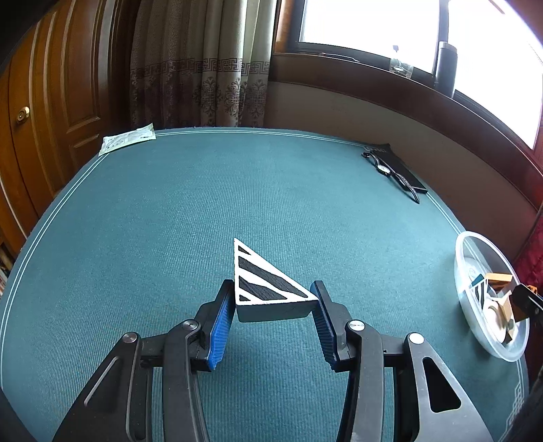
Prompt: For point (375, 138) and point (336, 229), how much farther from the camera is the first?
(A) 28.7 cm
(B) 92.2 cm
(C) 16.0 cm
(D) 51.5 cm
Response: A

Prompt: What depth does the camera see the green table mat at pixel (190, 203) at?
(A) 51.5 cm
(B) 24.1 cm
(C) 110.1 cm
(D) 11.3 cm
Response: B

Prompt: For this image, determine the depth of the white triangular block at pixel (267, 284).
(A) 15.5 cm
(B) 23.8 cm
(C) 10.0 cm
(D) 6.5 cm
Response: C

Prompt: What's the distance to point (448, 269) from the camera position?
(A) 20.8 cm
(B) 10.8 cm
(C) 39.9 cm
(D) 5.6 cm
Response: A

